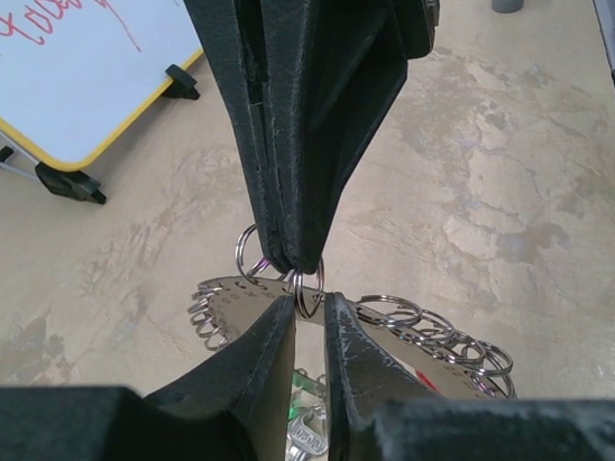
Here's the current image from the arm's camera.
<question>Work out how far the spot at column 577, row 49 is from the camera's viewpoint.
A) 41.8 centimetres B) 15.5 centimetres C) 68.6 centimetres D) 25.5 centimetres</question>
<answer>A) 41.8 centimetres</answer>
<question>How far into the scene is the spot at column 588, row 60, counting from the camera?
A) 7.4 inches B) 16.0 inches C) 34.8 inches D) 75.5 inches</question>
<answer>B) 16.0 inches</answer>
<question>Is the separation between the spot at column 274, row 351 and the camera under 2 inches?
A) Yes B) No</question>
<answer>B) No</answer>
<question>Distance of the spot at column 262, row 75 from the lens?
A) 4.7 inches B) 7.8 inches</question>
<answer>A) 4.7 inches</answer>
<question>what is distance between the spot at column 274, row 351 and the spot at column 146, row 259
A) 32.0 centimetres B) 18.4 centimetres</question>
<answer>A) 32.0 centimetres</answer>
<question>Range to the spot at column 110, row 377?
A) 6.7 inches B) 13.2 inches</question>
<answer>B) 13.2 inches</answer>
